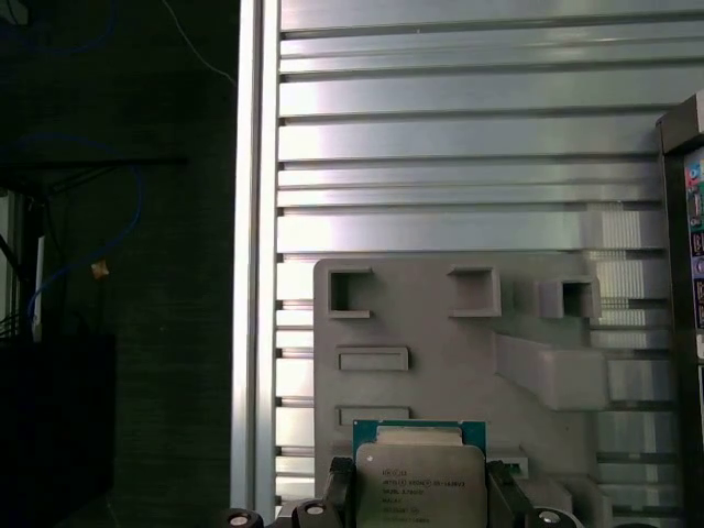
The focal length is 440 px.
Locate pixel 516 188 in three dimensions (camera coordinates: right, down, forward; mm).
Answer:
(135, -66, 356)

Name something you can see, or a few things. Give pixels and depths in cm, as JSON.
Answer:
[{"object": "cpu", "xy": [419, 483], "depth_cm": 13.1}]

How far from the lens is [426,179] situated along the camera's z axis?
362mm

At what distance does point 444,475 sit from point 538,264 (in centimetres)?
25.4

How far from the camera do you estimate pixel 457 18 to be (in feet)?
1.211

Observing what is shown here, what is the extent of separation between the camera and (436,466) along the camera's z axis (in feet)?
0.433

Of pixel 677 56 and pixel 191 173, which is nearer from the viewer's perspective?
pixel 677 56

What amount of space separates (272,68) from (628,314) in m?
0.360

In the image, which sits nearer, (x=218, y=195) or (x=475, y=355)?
(x=475, y=355)

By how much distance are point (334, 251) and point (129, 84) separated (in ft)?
4.116

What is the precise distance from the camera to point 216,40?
50.37 inches

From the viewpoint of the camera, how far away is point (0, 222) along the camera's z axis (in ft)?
3.622

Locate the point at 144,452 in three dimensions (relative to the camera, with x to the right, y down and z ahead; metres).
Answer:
(-0.570, 0.503, 1.183)

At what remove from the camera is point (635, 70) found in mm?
354

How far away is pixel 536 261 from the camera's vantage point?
0.345 m

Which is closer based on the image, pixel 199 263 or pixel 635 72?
pixel 635 72

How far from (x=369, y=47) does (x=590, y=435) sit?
36.3 centimetres

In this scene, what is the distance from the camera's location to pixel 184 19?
4.246 ft
